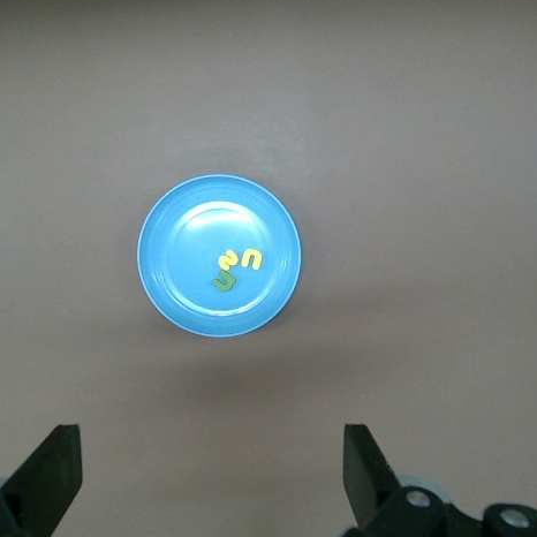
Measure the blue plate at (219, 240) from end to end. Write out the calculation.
Real span ≈ 19.6 cm
Opposite edges: (138, 255), (300, 255)
Apparent span = 300 − 138 = 162 px
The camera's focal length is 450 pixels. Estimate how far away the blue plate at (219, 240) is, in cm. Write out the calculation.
Depth = focal length × real span / apparent span = 450 × 19.6 / 162 = 54.4 cm
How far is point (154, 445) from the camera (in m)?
0.591
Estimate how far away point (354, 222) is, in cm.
55.7
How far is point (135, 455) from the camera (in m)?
0.594
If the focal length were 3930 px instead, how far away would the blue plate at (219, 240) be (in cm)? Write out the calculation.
Depth = focal length × real span / apparent span = 3930 × 19.6 / 162 = 475.5 cm
